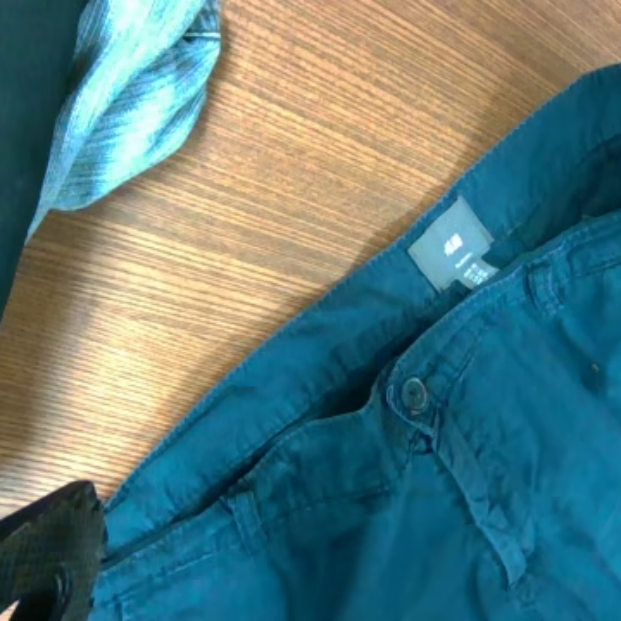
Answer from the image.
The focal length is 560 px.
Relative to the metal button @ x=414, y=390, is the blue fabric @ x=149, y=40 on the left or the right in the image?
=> Left
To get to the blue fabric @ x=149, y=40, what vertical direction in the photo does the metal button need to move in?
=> Up
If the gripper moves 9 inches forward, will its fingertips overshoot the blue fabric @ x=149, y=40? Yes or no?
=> Yes
